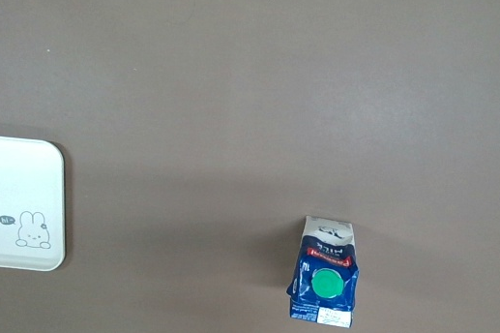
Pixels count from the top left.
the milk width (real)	72mm
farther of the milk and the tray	the tray
